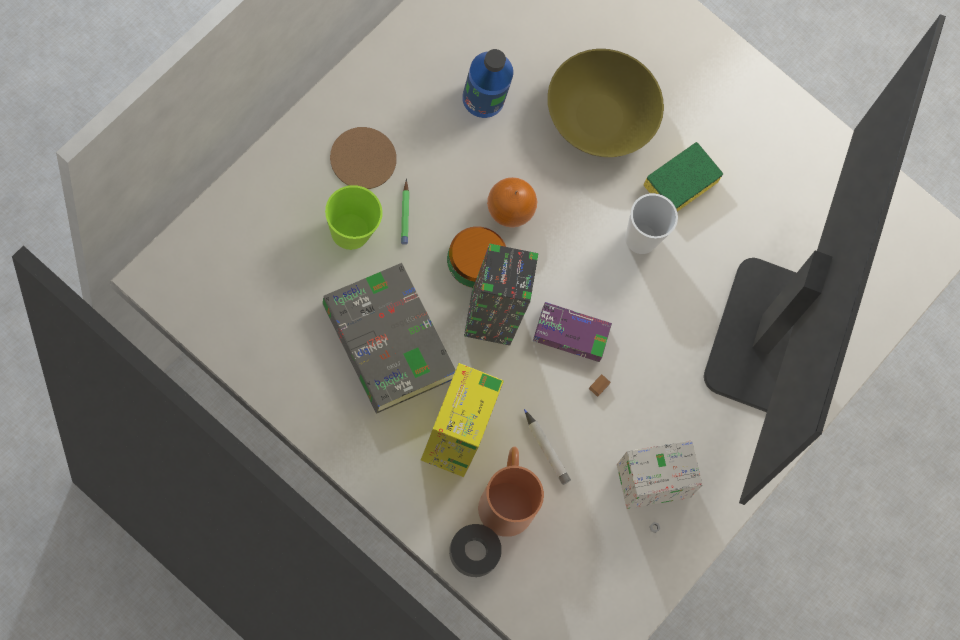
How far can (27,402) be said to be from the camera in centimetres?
358.8

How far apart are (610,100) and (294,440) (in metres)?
0.708

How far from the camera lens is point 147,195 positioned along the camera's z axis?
2826mm

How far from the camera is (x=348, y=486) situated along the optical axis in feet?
9.135

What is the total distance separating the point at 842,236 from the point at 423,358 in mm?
603

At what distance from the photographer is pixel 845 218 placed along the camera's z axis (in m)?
2.699

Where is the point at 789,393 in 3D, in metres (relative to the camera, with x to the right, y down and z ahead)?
(0.404, 0.096, 2.629)

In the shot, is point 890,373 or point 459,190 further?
point 890,373

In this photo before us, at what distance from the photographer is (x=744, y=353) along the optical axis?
2910 millimetres

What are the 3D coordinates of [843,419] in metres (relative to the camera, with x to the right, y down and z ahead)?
(0.682, 0.187, 3.774)

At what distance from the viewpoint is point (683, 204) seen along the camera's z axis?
296.0 centimetres

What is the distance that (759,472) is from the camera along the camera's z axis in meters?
2.634

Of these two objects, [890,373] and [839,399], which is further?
[890,373]

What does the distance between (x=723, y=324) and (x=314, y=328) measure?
59.2cm

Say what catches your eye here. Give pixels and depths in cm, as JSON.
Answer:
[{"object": "box", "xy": [659, 474], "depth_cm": 276.7}, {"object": "block", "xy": [599, 385], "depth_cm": 286.4}]

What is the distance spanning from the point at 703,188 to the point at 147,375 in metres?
0.935

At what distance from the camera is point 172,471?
2782 mm

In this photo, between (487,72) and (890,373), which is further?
(890,373)
